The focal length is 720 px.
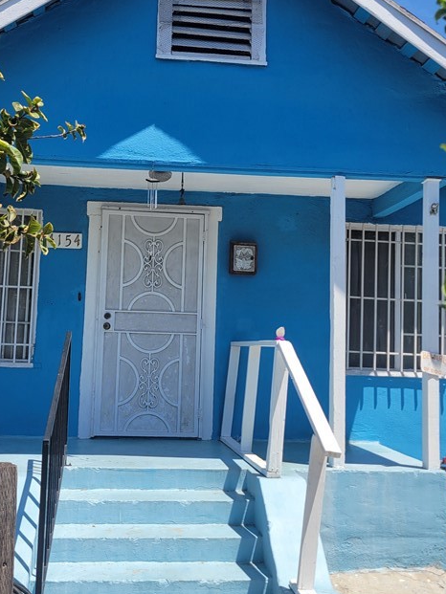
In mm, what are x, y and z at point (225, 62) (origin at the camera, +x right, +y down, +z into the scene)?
(19, -1979, 6048)

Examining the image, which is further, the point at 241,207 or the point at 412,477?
the point at 241,207

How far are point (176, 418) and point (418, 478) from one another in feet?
8.11

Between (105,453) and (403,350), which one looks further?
(403,350)

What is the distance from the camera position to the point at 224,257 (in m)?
7.37

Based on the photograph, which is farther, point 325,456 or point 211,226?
point 211,226

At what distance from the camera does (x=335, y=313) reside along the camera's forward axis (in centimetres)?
597

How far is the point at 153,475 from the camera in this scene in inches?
219

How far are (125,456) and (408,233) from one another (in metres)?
3.85

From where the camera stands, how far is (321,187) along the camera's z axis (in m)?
7.03

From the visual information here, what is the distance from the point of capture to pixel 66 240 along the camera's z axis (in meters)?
7.09

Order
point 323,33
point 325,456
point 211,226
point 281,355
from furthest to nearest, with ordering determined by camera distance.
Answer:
point 211,226
point 323,33
point 281,355
point 325,456

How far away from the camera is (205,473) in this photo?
5.63 meters

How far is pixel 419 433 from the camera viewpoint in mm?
7475

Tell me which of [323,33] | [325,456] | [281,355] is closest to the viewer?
[325,456]

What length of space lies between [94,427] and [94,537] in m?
2.17

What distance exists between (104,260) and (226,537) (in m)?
3.21

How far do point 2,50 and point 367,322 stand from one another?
14.5 feet

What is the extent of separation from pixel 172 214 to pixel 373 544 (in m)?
3.69

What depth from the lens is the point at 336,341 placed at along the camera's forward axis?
5967 mm

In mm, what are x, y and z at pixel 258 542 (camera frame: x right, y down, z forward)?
(253, 1742, 5073)

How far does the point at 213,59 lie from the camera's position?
19.8 ft

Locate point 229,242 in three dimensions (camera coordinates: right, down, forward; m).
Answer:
(0.06, -0.56, 7.37)
